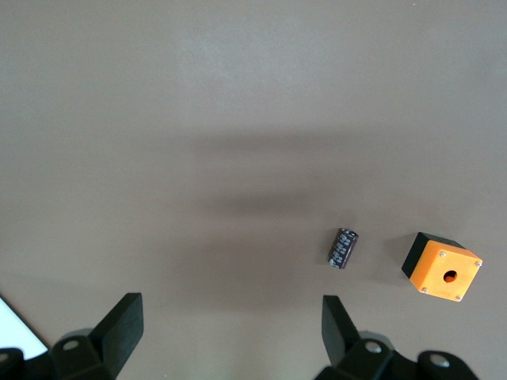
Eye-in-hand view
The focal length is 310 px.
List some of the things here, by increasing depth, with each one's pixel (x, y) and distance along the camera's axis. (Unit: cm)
- orange and black box: [437, 266]; 46.0 cm
- black cylindrical capacitor: [345, 240]; 48.9 cm

